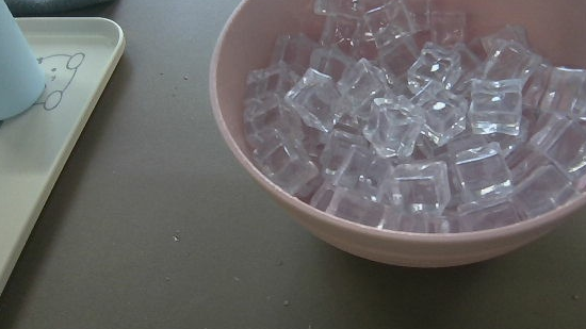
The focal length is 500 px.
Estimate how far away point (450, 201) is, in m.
0.225
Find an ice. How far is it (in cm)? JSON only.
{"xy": [494, 112], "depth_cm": 24.8}
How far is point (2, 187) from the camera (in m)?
0.326
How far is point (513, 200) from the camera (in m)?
0.213
